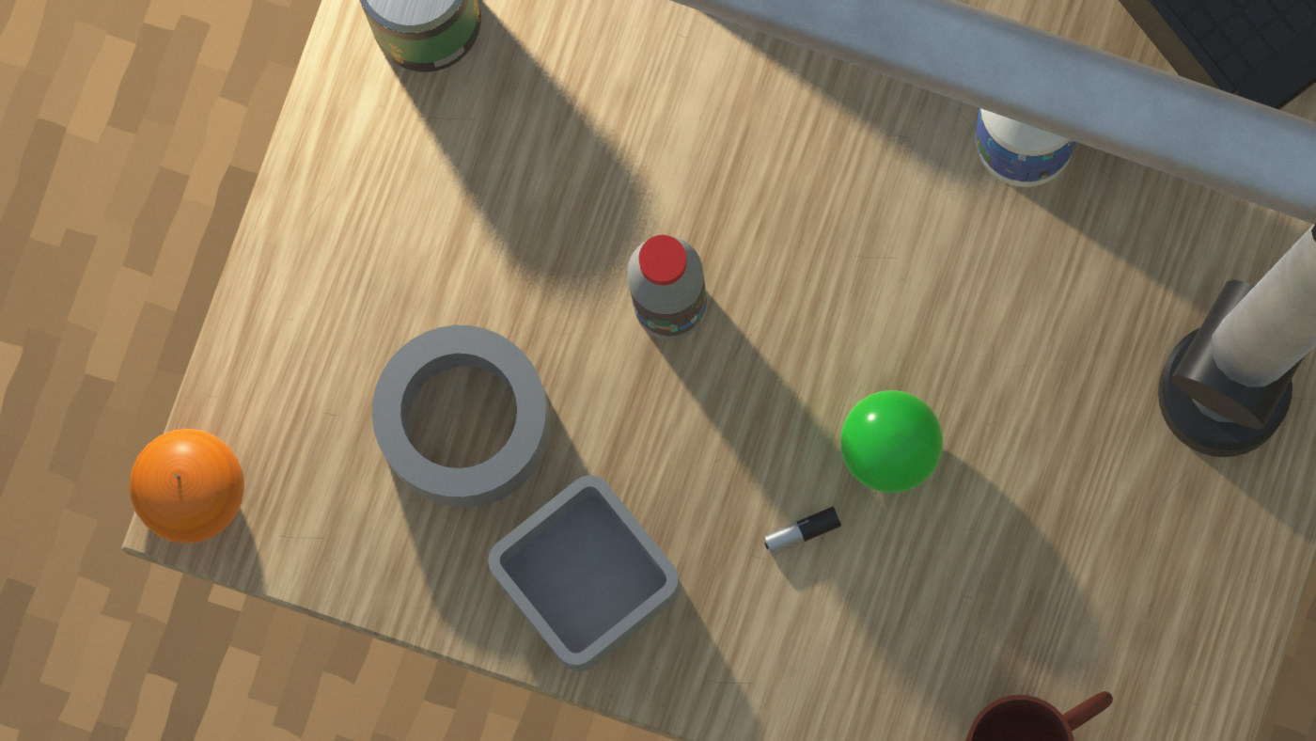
Prompt: What's the distance from my viewpoint to the spot at [517, 590]? No need to be exact.
Response: approx. 2.7 m

Prompt: I'd like the distance from the camera to the tray seen at [585, 573]. No need to be exact.
Response: approx. 2.7 m

Prompt: Distance from camera: which is greater, the spot at [2, 266] or the spot at [594, 646]?
Response: the spot at [2, 266]

